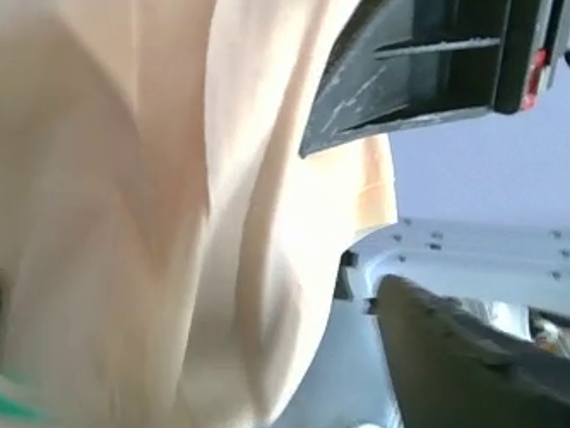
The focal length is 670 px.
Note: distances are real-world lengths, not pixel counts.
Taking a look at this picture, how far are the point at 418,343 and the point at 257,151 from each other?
0.05 metres

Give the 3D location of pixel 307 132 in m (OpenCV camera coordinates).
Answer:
(0.006, -0.022, 0.182)

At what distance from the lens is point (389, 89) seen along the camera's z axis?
8.12 inches

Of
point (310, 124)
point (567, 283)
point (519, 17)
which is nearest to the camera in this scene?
point (310, 124)

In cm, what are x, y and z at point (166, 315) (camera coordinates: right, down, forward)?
(-2.0, 1.7, 11.2)

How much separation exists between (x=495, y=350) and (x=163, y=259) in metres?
0.05

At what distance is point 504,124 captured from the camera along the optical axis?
31.55 inches

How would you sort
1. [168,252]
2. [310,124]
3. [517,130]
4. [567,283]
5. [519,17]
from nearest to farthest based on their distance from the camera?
[168,252] < [310,124] < [519,17] < [567,283] < [517,130]

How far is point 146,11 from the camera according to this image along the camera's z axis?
102 millimetres

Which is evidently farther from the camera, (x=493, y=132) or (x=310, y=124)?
(x=493, y=132)

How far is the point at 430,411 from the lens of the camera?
121 millimetres

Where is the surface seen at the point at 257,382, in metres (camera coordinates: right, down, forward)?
(-0.006, 0.034, 0.135)

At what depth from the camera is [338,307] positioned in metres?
0.89

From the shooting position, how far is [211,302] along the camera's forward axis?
12.0 cm

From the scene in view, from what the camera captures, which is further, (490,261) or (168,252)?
(490,261)

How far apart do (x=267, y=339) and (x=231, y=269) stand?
0.065 feet

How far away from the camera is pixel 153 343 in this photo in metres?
0.12

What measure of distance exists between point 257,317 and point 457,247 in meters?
0.43

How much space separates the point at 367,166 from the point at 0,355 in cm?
13.0

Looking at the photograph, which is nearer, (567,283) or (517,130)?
(567,283)

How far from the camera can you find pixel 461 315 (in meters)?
0.12

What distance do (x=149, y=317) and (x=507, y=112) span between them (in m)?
0.16

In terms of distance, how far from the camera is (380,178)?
8.94 inches
